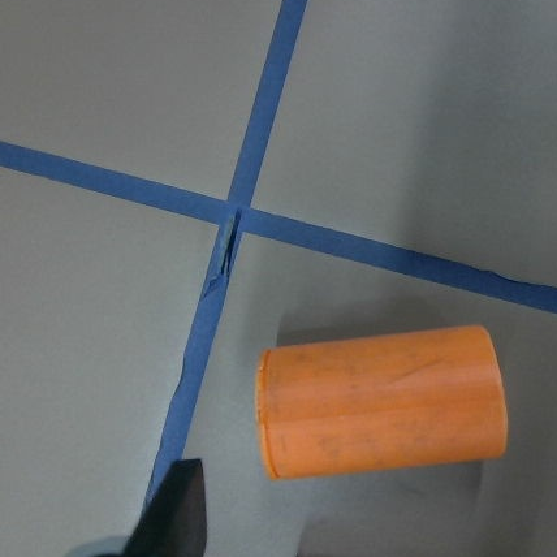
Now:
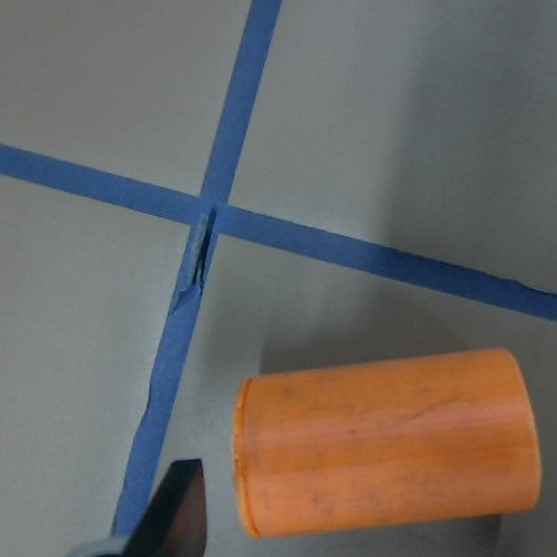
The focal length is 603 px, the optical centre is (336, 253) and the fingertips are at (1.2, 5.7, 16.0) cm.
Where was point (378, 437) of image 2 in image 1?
[374, 392]
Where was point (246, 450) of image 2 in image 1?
[267, 402]
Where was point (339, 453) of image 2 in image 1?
[342, 404]
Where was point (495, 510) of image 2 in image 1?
[472, 456]
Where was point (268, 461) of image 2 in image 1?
[285, 410]
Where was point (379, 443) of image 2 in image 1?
[375, 396]
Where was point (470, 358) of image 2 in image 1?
[450, 332]
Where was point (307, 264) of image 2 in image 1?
[320, 258]
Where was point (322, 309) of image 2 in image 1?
[332, 296]
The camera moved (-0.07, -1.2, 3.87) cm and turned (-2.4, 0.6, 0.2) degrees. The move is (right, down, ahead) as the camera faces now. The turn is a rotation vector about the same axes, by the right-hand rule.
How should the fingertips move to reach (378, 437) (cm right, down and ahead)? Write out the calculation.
In image 1: (374, 392)
Lens distortion: small
Without the rotation = (374, 392) rotated by (2.4, -0.6, -0.2) degrees = (368, 365)
Disparity in y = 365 − 437 = -72 px
Pixels from centre = 365 − 253 = 112 px
Depth = (focal length × move down − pixels from centre × move ahead) ÷ disparity = (603 × (-1.2) − 112 × 3.87) ÷ (-72) = (-723.6 − 433.44) ÷ (-72) = -1157.04 ÷ (-72) = 16.1 cm
Right of the camera = (x − centre x) × depth ÷ focal length = (378 − 336) × 16.1 ÷ 603 = 1.1 cm
Down from the camera = (y − centre y) × depth ÷ focal length = (437 − 253) × 16.1 ÷ 603 = 4.9 cm
From the fingertips = (right, down, depth) − fingertips = (1.1, 4.9, 16.1) − (1.2, 5.7, 16.0) = (-0.1, -0.8, 0.1) cm
Would the fingertips close on that exact spot? yes
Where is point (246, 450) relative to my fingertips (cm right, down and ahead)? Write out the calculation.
In image 1: (267, 402)
Lens distortion: small
Without the rotation = (267, 402) rotated by (2.4, -0.6, -0.2) degrees = (262, 376)
Disparity in y = 376 − 450 = -74 px
Pixels from centre = 376 − 253 = 123 px
Depth = (focal length × move down − pixels from centre × move ahead) ÷ disparity = (603 × (-1.2) − 123 × 3.87) ÷ (-74) = (-723.6 − 476.01) ÷ (-74) = -1199.61 ÷ (-74) = 16.2 cm
Right of the camera = (x − centre x) × depth ÷ focal length = (246 − 336) × 16.2 ÷ 603 = -2.4 cm
Down from the camera = (y − centre y) × depth ÷ focal length = (450 − 253) × 16.2 ÷ 603 = 5.3 cm
From the fingertips = (right, down, depth) − fingertips = (-2.4, 5.3, 16.2) − (1.2, 5.7, 16.0) = (-3.6, -0.4, 0.2) cm
Would the fingertips close on that exact spot? maybe
